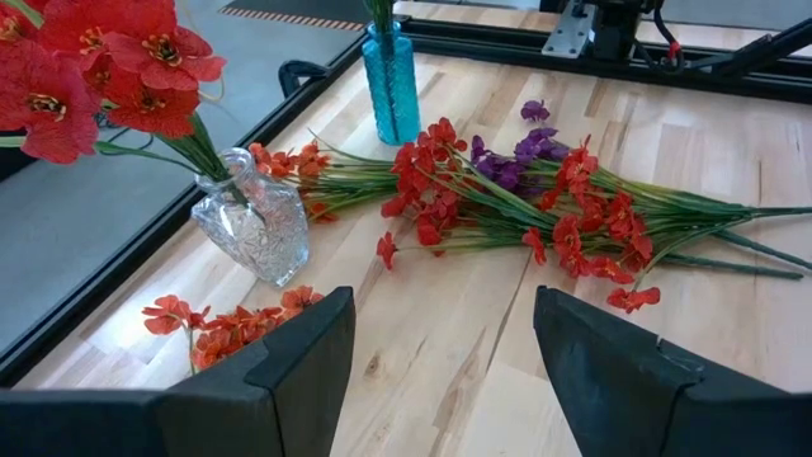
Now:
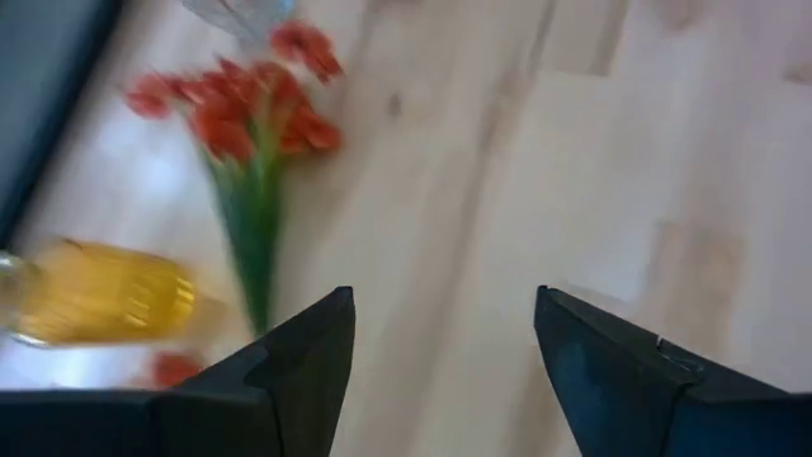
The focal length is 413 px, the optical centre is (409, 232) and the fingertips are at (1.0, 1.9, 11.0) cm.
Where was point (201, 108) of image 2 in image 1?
[205, 338]
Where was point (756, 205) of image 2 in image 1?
out of view
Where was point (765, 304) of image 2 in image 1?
out of view
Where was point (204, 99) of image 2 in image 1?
[211, 331]
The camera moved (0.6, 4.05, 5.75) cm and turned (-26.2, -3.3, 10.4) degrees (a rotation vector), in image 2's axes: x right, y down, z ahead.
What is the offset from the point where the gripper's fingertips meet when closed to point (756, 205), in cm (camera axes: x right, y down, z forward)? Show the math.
Match in image 1: out of view, so can't triangulate
Depth ≈ 21.5 cm
Right of the camera ≈ 18.4 cm
Down from the camera ≈ -1.4 cm
Offset = (right, down, depth) − fingertips = (18.4, -1.4, 21.5) − (1.0, 1.9, 11.0) = (17.4, -3.3, 10.5) cm
Would the fingertips close on that exact spot? no
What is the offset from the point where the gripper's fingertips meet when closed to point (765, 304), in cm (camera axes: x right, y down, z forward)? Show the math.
Match in image 1: out of view, so can't triangulate
Depth ≈ 20.5 cm
Right of the camera ≈ 18.0 cm
Down from the camera ≈ 3.6 cm
Offset = (right, down, depth) − fingertips = (18.0, 3.6, 20.5) − (1.0, 1.9, 11.0) = (17.0, 1.7, 9.5) cm
Would the fingertips close on that exact spot? no
